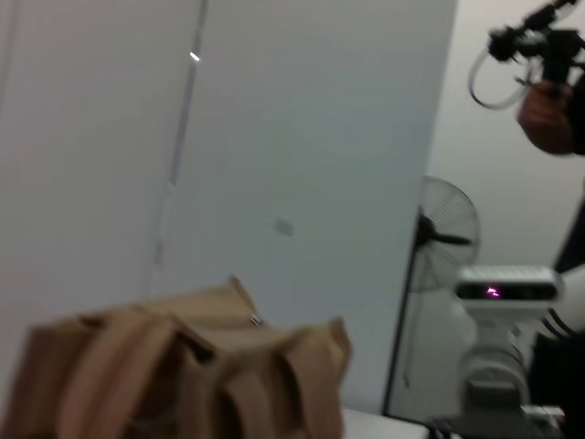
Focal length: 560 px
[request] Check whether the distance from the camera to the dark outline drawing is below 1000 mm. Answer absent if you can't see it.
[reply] absent
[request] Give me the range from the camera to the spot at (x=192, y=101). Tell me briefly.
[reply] Relative to the camera, the spot at (x=192, y=101) sits at a depth of 929 mm.
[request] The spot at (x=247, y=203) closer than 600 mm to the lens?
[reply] No.
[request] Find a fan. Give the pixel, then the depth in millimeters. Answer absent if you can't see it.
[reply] (x=448, y=233), 2698 mm
